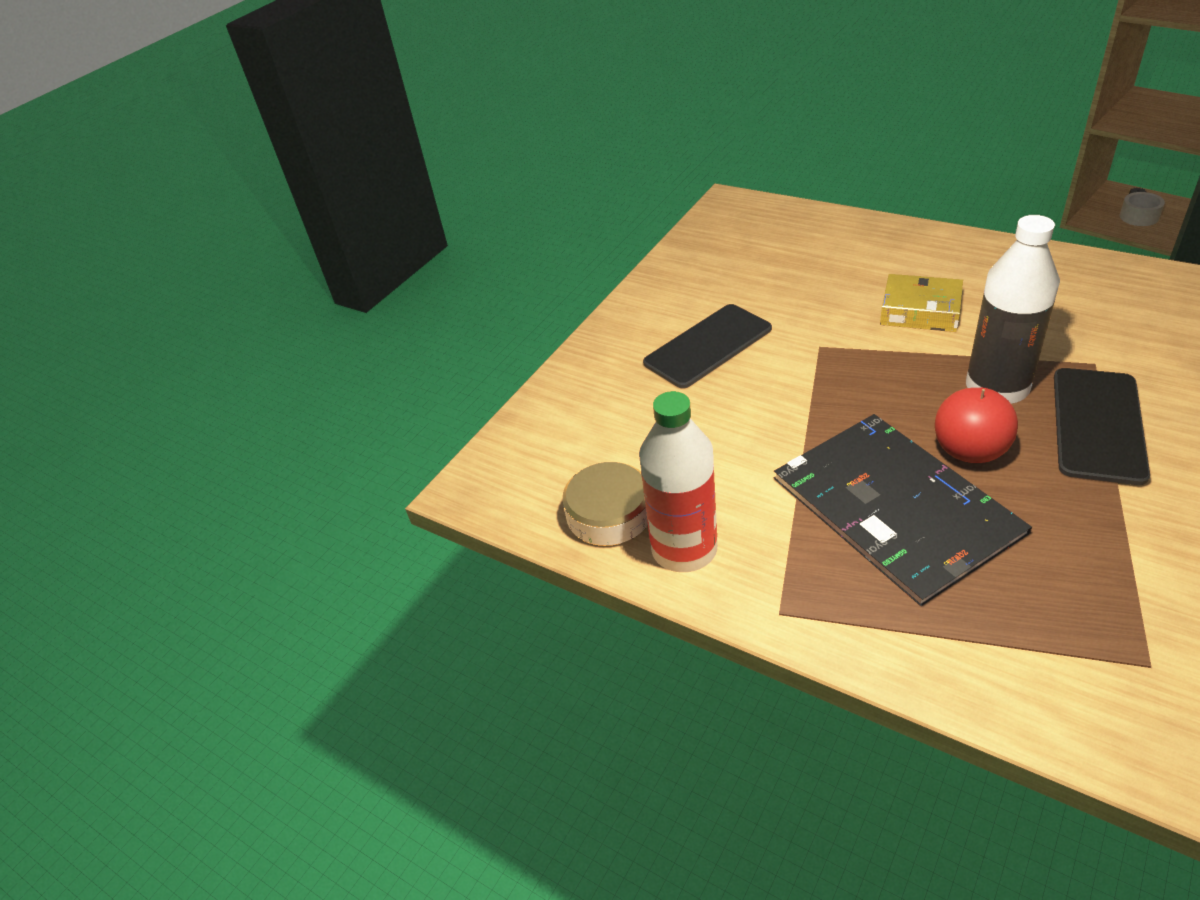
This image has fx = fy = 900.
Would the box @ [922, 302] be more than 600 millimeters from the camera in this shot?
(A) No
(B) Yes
B
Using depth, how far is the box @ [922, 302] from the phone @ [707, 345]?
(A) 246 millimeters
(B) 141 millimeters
A
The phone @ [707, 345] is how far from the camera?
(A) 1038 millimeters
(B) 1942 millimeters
A
